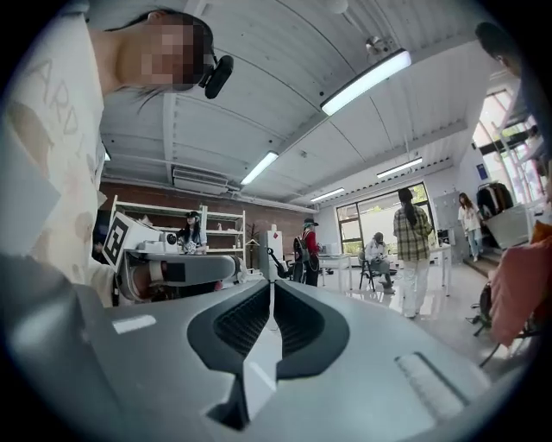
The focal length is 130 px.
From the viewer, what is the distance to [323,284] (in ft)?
9.637

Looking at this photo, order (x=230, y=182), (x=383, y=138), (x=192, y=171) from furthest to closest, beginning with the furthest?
(x=230, y=182) → (x=192, y=171) → (x=383, y=138)

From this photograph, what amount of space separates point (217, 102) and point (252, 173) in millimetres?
1400

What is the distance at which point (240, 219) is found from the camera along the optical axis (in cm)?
371.3

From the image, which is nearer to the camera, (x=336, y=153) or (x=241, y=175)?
(x=336, y=153)

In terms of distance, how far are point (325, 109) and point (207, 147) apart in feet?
6.891

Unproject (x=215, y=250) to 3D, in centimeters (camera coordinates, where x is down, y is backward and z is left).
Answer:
(76.8, -284.6, 138.6)

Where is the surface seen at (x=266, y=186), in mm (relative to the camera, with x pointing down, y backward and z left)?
(-986, -3972, 266)

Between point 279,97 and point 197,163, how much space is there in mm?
2202

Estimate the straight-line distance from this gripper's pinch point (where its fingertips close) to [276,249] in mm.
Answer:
3850

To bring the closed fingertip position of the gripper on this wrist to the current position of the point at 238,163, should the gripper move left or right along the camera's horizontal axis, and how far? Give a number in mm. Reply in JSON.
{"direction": "left", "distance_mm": 815}

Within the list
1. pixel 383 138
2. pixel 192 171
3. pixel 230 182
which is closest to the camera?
pixel 383 138

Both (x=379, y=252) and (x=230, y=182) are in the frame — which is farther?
(x=230, y=182)

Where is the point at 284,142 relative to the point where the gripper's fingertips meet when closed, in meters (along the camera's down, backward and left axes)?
(-1.435, -2.077, -0.181)

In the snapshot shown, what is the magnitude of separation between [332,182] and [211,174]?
3.208 metres

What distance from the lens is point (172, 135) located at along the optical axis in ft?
5.492

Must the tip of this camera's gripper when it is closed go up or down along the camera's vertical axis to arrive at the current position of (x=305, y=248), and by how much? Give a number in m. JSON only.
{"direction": "down", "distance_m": 0.448}

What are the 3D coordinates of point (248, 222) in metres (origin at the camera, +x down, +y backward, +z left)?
(0.142, -4.132, 0.828)

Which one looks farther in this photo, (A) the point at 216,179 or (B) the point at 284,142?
(A) the point at 216,179

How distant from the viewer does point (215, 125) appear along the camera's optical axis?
1705 millimetres

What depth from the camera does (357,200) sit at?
186.48 inches

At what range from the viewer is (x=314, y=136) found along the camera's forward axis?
208.5cm

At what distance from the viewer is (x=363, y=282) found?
2.605 m

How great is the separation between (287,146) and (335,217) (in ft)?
13.594

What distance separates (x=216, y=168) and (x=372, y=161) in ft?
12.304

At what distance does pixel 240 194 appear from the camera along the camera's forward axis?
3689 millimetres

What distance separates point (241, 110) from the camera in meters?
1.522
